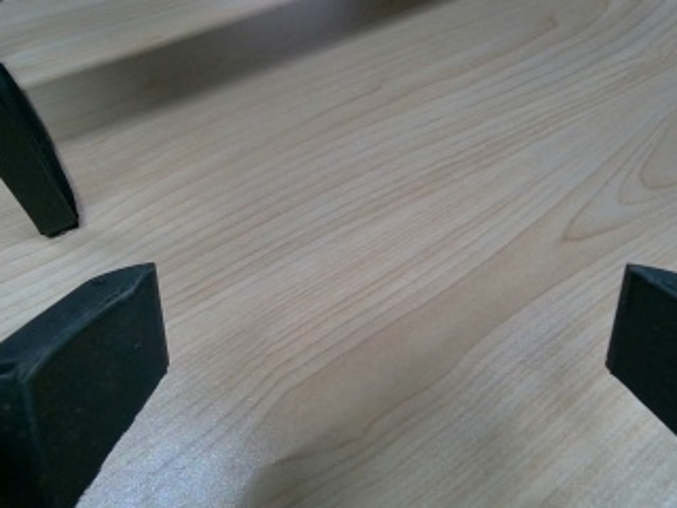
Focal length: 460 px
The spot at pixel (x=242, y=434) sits 0.113m from the camera.
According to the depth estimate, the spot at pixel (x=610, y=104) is 0.201m from the camera.
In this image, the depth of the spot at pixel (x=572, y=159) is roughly 0.177m.
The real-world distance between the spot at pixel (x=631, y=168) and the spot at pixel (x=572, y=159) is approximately 0.021m.
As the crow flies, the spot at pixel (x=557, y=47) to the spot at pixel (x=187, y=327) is 0.232m.
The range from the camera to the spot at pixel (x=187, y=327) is 0.135m.
